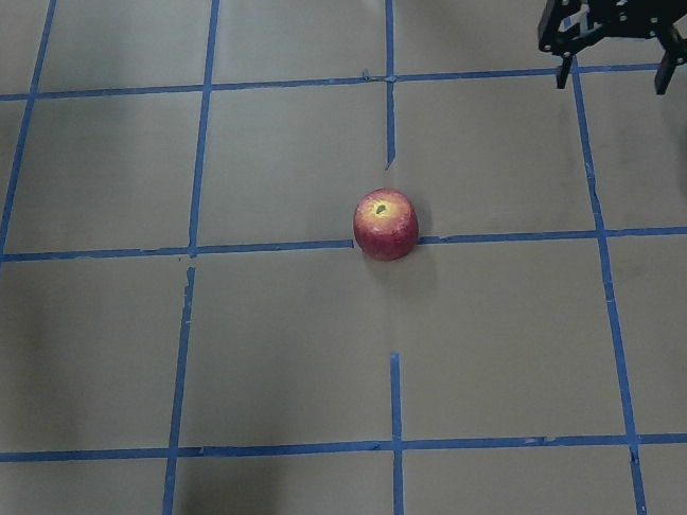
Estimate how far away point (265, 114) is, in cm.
97.2
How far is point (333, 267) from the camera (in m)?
0.872
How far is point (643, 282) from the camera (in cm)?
84.5
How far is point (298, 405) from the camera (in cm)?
80.6
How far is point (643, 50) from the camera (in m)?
0.984
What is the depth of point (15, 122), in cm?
99.0
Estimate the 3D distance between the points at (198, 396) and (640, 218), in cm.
55.0
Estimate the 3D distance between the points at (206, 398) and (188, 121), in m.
0.375
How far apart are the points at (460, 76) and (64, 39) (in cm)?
55.8
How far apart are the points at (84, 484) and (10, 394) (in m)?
0.140
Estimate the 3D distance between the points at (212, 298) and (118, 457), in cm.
20.1
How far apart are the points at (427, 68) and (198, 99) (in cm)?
30.8
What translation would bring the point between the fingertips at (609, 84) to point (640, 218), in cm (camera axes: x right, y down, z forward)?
9.4, 11.8, 17.9
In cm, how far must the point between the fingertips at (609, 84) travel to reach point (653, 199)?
24.4
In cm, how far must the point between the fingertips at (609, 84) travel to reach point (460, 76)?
31.3
